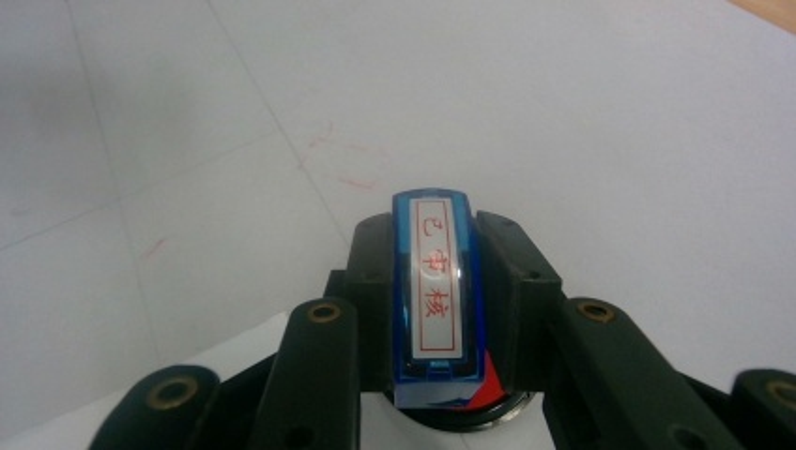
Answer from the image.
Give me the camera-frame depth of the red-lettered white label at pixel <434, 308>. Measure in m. 0.085
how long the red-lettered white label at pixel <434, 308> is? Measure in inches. 1.4
